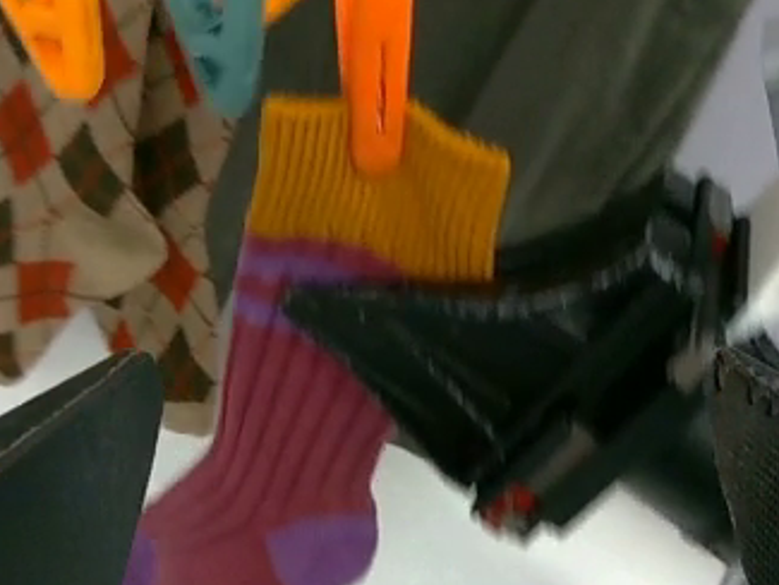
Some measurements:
Question: The maroon sock near [298, 444], left or right of the fingertips, and how much?
Answer: left by 4.1 cm

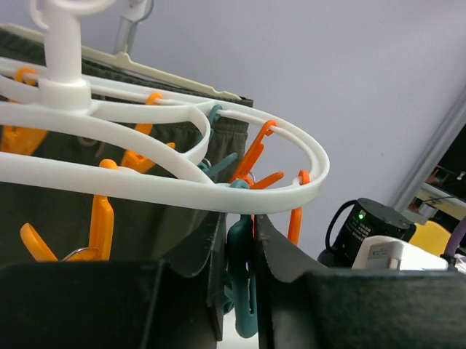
Question: The teal clothespin near [240, 283], left or right of the fingertips, and how much?
Answer: right by 0.1 cm

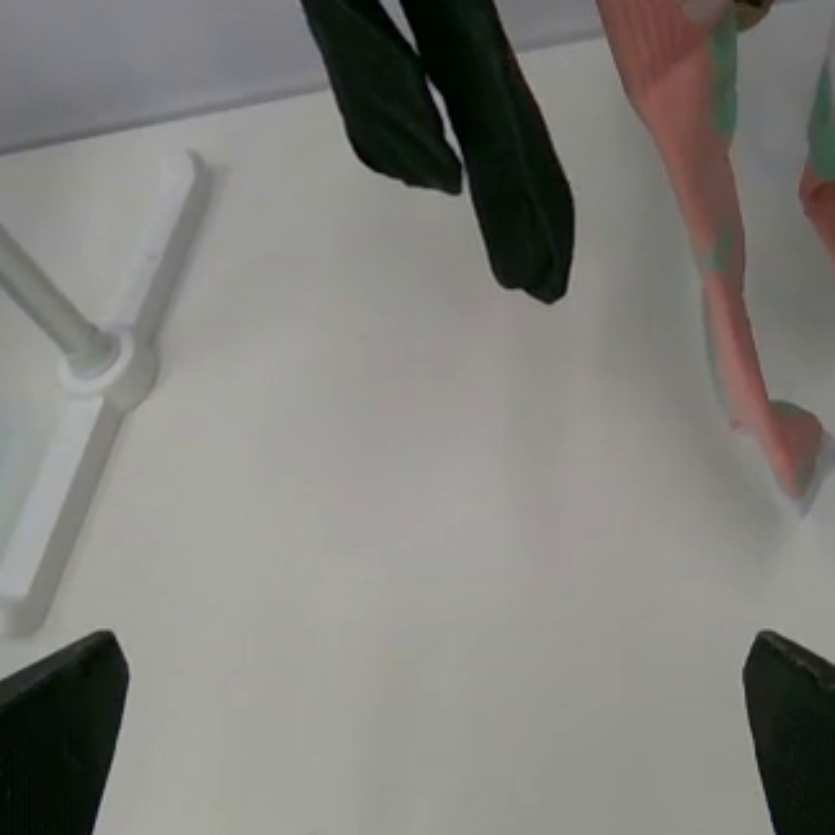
Question: The black socks near [462, 68], left or right of the fingertips, and how much?
Answer: right by 0.6 cm

